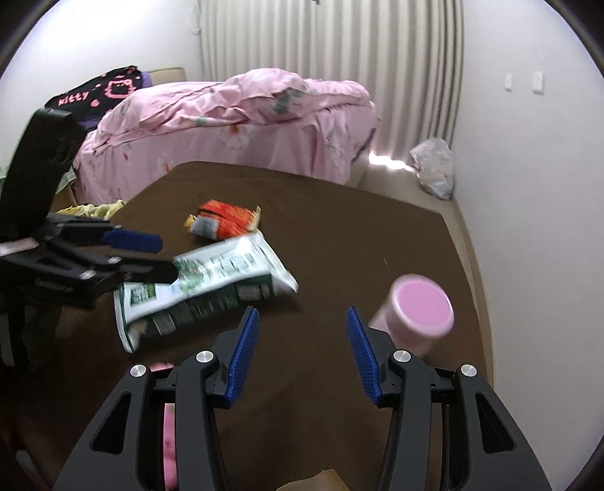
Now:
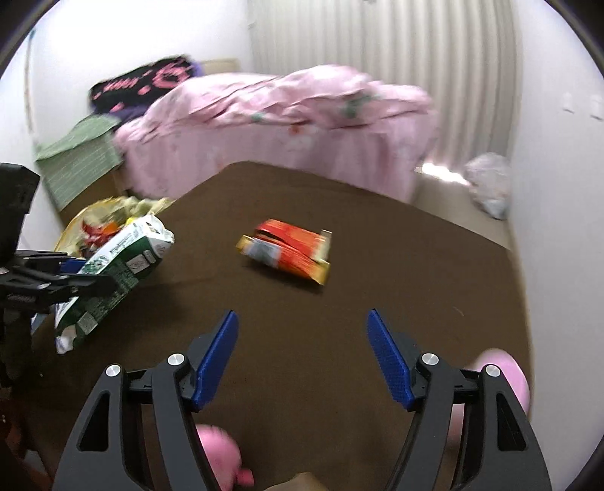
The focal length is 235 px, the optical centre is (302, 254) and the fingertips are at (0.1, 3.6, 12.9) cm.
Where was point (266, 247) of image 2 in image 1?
[207, 222]
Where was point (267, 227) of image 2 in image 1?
[208, 206]
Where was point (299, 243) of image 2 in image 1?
[236, 218]
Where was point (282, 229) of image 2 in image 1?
[221, 207]
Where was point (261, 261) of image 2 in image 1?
[204, 235]
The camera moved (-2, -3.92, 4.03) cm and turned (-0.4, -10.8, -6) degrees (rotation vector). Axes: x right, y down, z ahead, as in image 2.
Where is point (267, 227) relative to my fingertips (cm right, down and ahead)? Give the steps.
Same point in image 1: (208, 206)
Lens distortion: too large to triangulate
Depth ≈ 23.2 cm
Right of the camera = (x − centre x) × depth / focal length = (267 − 302) × 23.2 / 235 = -3.5 cm
Down from the camera = (y − centre y) × depth / focal length = (227 − 254) × 23.2 / 235 = -2.7 cm
Offset = (right, down, depth) − fingertips = (-3.5, -2.7, 23.2) − (0.1, 3.6, 12.9) = (-3.6, -6.3, 10.3) cm
If I closed now, would that point be between the fingertips? no
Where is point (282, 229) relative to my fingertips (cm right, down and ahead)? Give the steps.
Same point in image 1: (221, 207)
Lens distortion: too large to triangulate
Depth ≈ 23.5 cm
Right of the camera = (x − centre x) × depth / focal length = (282 − 302) × 23.5 / 235 = -2.0 cm
Down from the camera = (y − centre y) × depth / focal length = (229 − 254) × 23.5 / 235 = -2.5 cm
Offset = (right, down, depth) − fingertips = (-2.0, -2.5, 23.5) − (0.1, 3.6, 12.9) = (-2.1, -6.1, 10.6) cm
If I closed now, would that point be between the fingertips? no
